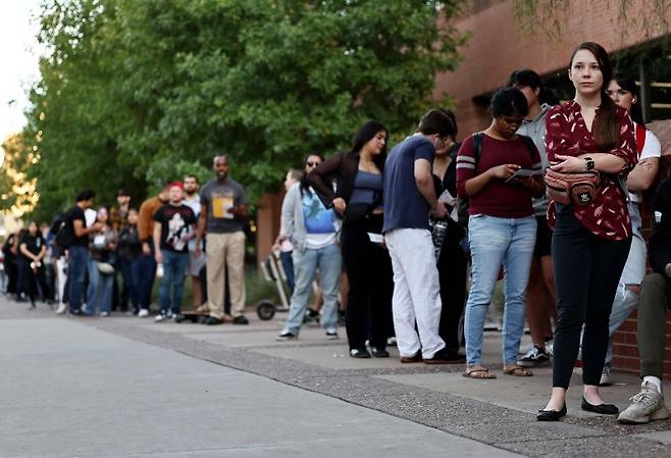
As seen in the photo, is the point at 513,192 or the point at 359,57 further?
the point at 359,57

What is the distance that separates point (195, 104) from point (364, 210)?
2220cm

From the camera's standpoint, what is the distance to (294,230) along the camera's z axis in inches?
876

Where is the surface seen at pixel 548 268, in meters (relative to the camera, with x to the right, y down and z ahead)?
(1.54, 0.29, 15.22)

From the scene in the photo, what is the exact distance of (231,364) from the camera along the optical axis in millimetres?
16398

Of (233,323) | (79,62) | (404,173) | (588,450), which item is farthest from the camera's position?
(79,62)

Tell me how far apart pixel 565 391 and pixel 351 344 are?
6.90 meters

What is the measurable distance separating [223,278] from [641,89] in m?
5.77

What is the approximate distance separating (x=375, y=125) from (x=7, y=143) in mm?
56422

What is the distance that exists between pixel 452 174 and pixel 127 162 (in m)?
35.7

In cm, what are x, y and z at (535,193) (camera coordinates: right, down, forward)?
(134, -24, 1400)

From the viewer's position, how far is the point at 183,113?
40.5 m

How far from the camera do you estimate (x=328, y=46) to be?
39268 millimetres

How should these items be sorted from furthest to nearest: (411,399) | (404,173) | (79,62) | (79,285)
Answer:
(79,62) > (79,285) > (404,173) > (411,399)

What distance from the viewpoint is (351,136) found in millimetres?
39062

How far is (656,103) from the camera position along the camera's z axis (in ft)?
85.3

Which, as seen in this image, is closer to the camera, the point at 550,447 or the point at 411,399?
the point at 550,447

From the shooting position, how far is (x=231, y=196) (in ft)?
85.1

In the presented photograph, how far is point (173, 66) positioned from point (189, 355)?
2556 centimetres

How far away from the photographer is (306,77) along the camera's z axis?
128 feet

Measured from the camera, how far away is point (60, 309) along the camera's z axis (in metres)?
35.0

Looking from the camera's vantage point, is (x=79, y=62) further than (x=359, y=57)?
Yes

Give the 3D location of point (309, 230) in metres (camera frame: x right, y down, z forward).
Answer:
(-0.27, 0.01, 22.02)
